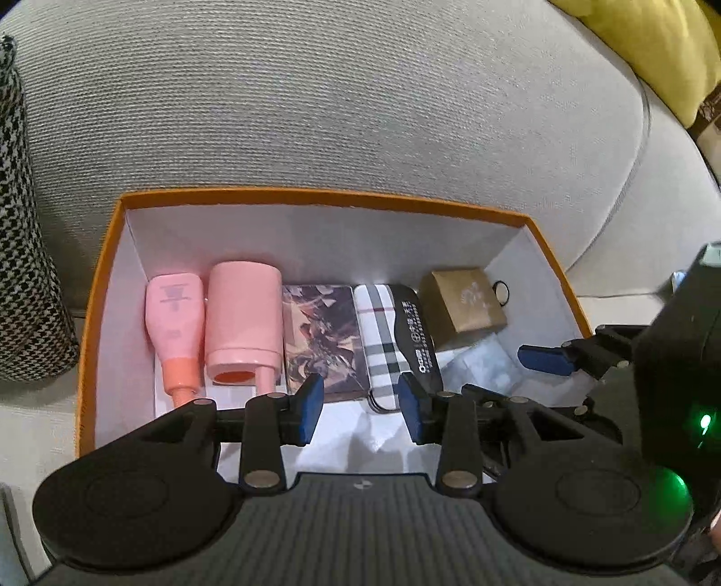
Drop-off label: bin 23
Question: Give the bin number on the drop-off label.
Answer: The drop-off label says bin 23.

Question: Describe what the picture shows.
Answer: A black gripper reaches over an open box holding two pink items, a picture-printed pack, a plaid-and-black case, a gold box and a pale item, with grey upholstery behind it.

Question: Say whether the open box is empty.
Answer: No, it holds several items.

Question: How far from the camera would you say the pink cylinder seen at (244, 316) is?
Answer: 204 millimetres.

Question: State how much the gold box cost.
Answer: Can't tell from the photo.

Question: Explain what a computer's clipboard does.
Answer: It temporarily holds copied or cut data so it can be pasted elsewhere.

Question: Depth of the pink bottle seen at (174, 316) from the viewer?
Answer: 201 millimetres.

